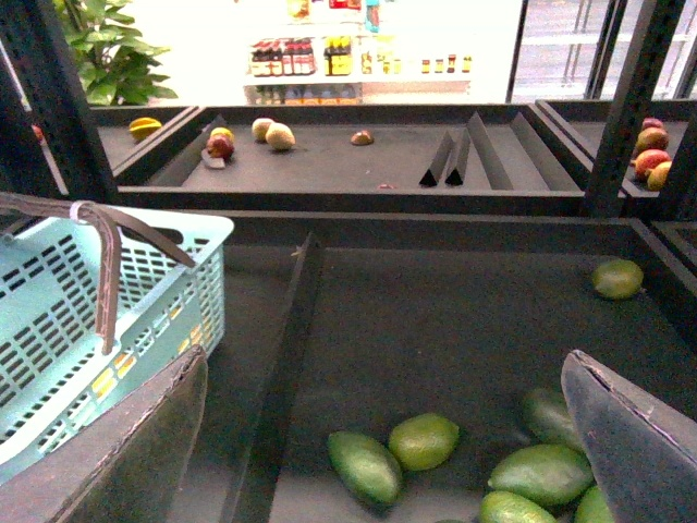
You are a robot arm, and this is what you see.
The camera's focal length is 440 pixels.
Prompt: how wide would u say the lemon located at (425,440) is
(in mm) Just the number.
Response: 77

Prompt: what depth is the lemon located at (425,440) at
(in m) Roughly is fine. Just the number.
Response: 0.49

